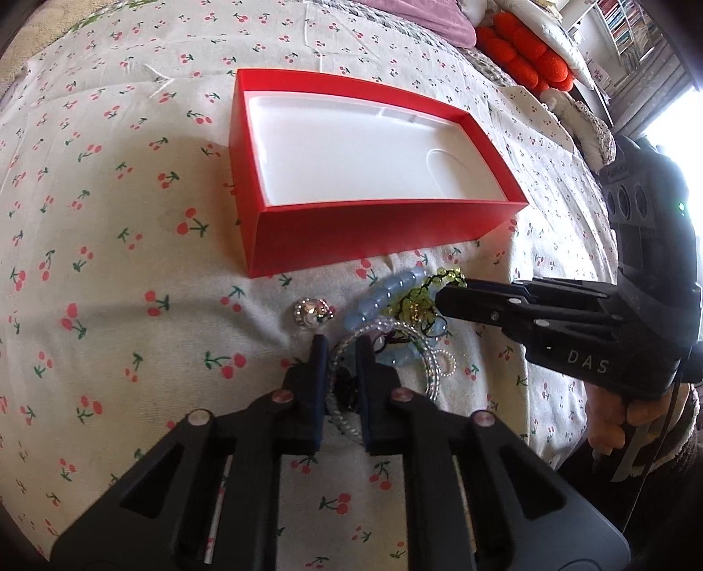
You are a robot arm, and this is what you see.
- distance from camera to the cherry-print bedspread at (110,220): 10 cm.
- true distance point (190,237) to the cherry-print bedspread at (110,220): 5 cm.
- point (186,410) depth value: 9 cm.
